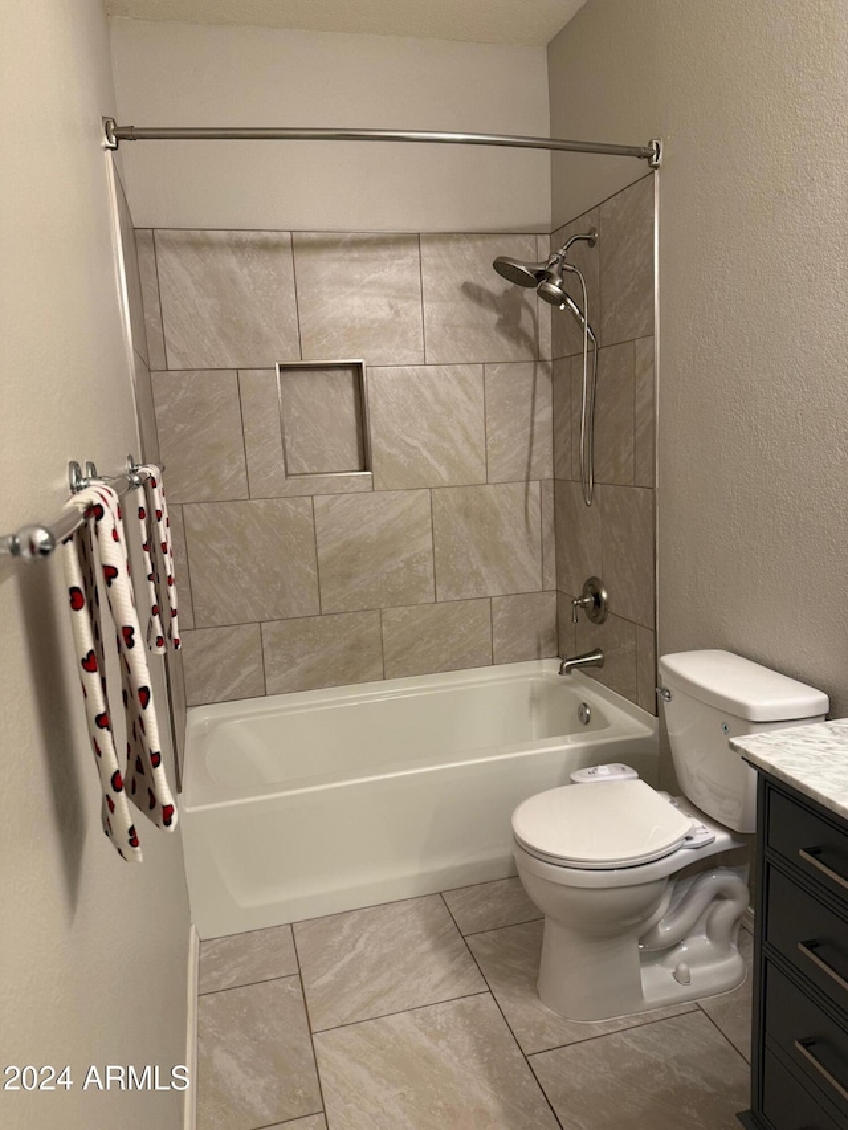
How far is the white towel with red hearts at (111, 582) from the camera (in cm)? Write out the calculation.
Edges: (80, 491), (140, 859)
Physical span ~ 38.7 cm
Apparent span = sqrt((140 - 80)**2 + (859 - 491)**2) = 373 px
Focal length ~ 780 px
Depth = focal length * physical span / apparent span = 780 * 38.7 / 373 = 80.9 cm
